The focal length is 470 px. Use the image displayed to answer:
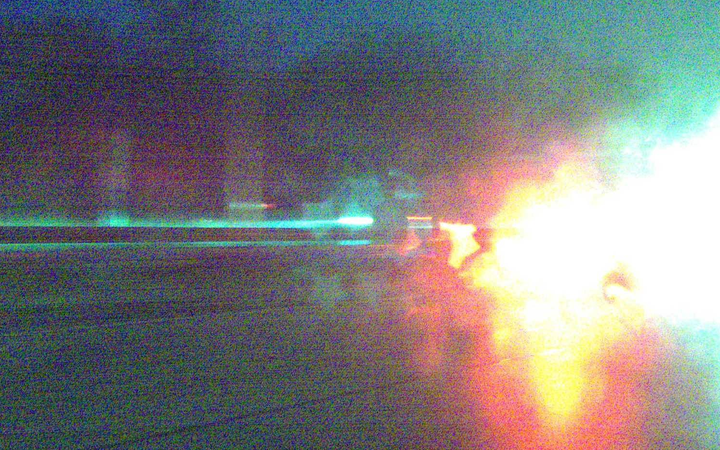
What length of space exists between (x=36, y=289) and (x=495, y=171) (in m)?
38.6

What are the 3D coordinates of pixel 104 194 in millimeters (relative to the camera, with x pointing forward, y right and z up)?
(23744, -12651, 1458)

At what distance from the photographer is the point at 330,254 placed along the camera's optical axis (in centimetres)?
990

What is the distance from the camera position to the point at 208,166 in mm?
33063

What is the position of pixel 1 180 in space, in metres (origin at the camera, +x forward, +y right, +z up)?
(21.47, -15.97, 1.93)

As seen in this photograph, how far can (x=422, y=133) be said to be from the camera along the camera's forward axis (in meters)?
40.3

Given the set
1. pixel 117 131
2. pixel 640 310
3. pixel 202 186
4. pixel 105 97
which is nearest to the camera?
pixel 640 310

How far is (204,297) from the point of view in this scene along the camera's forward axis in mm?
7990

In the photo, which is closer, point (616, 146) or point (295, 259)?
point (295, 259)

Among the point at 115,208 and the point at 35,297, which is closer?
the point at 35,297

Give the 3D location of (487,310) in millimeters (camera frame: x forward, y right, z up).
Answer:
(7250, 1958, -1259)

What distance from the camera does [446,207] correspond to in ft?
111

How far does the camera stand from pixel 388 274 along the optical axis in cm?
1011

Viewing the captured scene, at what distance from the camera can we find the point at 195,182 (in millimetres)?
26454

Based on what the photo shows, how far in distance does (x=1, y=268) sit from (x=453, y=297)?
23.2 feet

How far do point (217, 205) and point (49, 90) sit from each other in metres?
11.9

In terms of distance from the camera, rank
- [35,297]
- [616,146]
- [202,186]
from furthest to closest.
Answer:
[616,146] > [202,186] > [35,297]

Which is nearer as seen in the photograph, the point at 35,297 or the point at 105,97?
the point at 35,297

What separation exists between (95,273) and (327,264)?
4156mm

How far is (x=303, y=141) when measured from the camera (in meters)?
31.9

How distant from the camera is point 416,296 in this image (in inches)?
318

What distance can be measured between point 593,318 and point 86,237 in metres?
9.16

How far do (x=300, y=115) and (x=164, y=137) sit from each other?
8.69 metres
